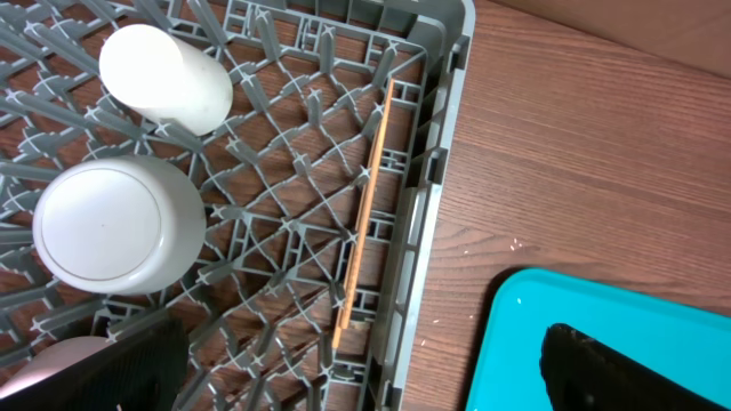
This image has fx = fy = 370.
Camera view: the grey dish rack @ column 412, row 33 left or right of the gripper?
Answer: For the grey dish rack @ column 412, row 33, it's right.
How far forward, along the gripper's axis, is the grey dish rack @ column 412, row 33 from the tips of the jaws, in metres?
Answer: 0.330 m or so.
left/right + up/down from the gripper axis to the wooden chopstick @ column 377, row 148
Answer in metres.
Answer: The alignment correction needed for the wooden chopstick @ column 377, row 148 in the gripper frame is 0.010 m right and 0.028 m down.
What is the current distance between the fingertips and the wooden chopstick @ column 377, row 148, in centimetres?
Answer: The fingertips are 25.3 cm from the wooden chopstick @ column 377, row 148.
